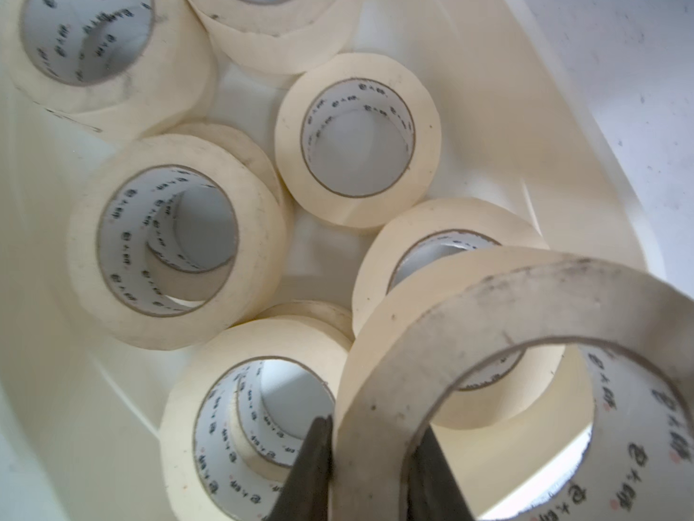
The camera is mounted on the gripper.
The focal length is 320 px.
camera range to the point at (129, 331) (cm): 18
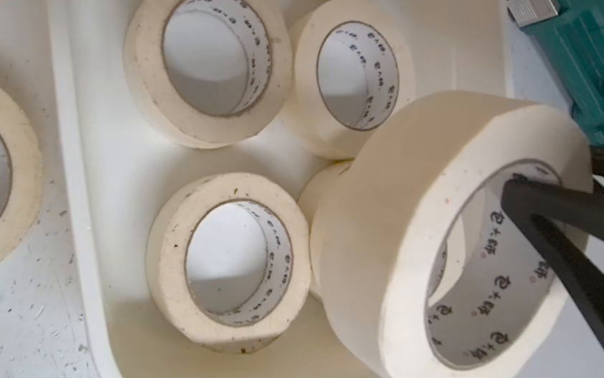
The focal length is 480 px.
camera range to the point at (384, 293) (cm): 18
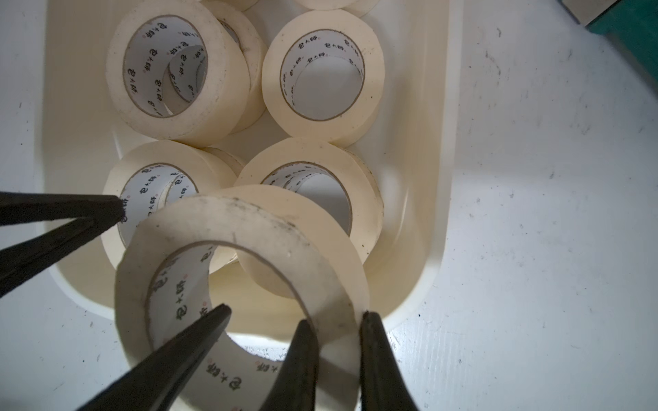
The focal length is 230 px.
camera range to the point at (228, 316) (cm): 10
